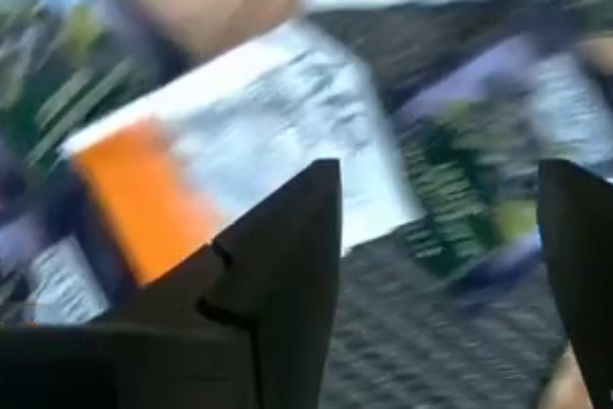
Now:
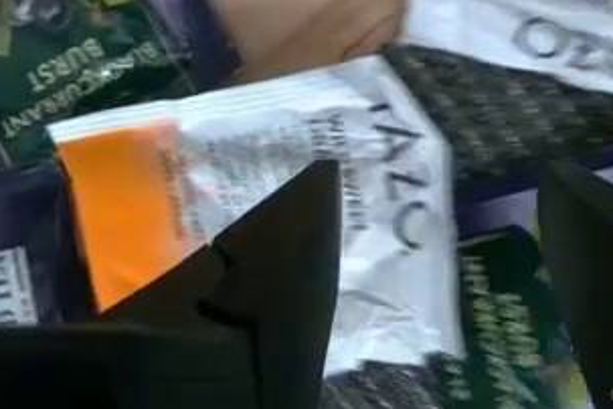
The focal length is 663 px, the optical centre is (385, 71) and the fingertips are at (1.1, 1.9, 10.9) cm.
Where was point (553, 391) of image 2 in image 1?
[500, 228]
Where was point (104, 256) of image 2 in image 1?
[134, 225]
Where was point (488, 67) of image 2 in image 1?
[373, 11]
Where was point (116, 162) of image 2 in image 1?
[120, 156]
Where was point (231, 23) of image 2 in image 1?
[178, 31]
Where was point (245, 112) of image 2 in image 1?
[203, 91]
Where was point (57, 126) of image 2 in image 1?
[70, 142]
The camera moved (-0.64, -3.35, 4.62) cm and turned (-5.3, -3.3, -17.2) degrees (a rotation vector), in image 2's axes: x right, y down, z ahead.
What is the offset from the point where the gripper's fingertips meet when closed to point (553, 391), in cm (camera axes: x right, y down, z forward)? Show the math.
Same point in image 1: (500, 228)
Lens distortion: small
Corrected for the turn = (500, 228) rotated by (5.3, 3.3, 17.2) degrees = (494, 199)
Disparity in y = 199 - 391 = -192 px
Pixels from centre = 199 - 71 = 128 px
Depth = (focal length * move down - pixels from centre * move ahead) / disparity = (663 * (-3.35) - 128 * 4.62) / (-192) = (-2221.05 - 591.36) / (-192) = -2812.41 / (-192) = 14.6 cm
Right of the camera = (x - centre x) * depth / focal length = (553 - 385) * 14.6 / 663 = 3.7 cm
Down from the camera = (y - centre y) * depth / focal length = (391 - 71) * 14.6 / 663 = 7.0 cm
From the fingertips = (right, down, depth) - fingertips = (3.7, 7.0, 14.6) - (1.1, 1.9, 10.9) = (2.6, 5.1, 3.7) cm
Would closing now pinch that exact spot? no
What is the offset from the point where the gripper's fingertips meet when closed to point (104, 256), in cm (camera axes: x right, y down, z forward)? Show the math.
Same point in image 1: (134, 225)
Lens distortion: small
Corrected for the turn = (134, 225) rotated by (5.3, 3.3, 17.2) degrees = (155, 88)
Disparity in y = 88 - 256 = -168 px
Pixels from centre = 88 - 71 = 17 px
Depth = (focal length * move down - pixels from centre * move ahead) / disparity = (663 * (-3.35) - 17 * 4.62) / (-168) = (-2221.05 - 78.54) / (-168) = -2299.59 / (-168) = 13.7 cm
Right of the camera = (x - centre x) * depth / focal length = (104 - 385) * 13.7 / 663 = -5.8 cm
Down from the camera = (y - centre y) * depth / focal length = (256 - 71) * 13.7 / 663 = 3.8 cm
From the fingertips = (right, down, depth) - fingertips = (-5.8, 3.8, 13.7) - (1.1, 1.9, 10.9) = (-6.9, 1.9, 2.8) cm
Would closing now pinch that exact spot? no
